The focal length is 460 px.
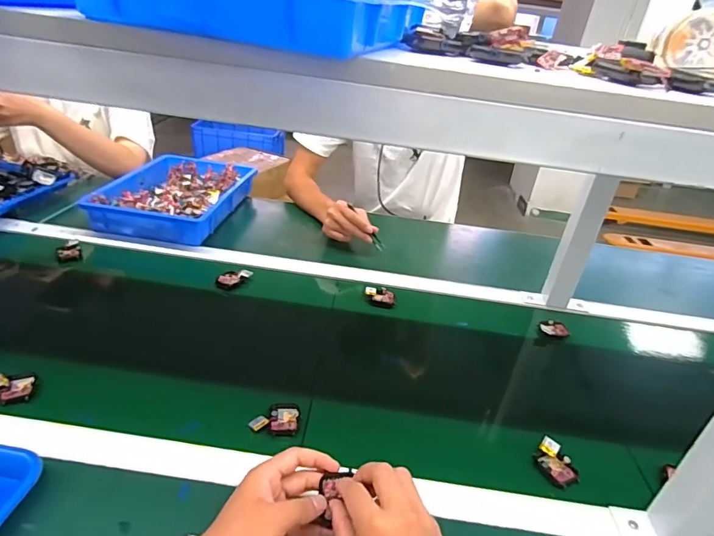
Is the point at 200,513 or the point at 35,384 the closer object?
the point at 200,513

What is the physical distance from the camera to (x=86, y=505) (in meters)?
0.436

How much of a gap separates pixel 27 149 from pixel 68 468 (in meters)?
0.998

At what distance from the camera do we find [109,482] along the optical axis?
0.449m

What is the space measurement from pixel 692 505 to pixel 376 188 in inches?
34.06

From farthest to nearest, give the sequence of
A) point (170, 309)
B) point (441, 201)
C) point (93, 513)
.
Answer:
point (170, 309) → point (441, 201) → point (93, 513)

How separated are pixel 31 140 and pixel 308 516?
117.4cm

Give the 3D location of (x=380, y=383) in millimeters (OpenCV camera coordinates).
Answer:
(67, 329, 1310)

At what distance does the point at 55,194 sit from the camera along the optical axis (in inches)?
38.14

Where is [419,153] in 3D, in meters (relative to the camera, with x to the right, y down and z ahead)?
(0.152, -0.278, 1.116)

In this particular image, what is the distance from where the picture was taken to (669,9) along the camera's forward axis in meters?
0.608

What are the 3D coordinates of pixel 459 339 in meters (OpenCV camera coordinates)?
(0.287, 0.200, 1.283)

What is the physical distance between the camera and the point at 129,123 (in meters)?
1.107

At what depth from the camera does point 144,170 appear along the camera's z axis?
1.050m

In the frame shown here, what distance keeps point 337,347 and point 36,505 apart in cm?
92.5

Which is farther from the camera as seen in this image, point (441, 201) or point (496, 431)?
point (441, 201)

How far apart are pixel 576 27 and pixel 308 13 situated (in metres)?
2.569

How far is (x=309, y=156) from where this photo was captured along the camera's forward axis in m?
1.100

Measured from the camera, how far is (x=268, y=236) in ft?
3.305

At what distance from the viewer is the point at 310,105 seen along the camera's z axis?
328 mm

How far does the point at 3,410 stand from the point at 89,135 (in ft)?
2.266

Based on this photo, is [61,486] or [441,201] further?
[441,201]

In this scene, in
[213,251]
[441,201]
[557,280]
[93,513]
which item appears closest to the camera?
[93,513]
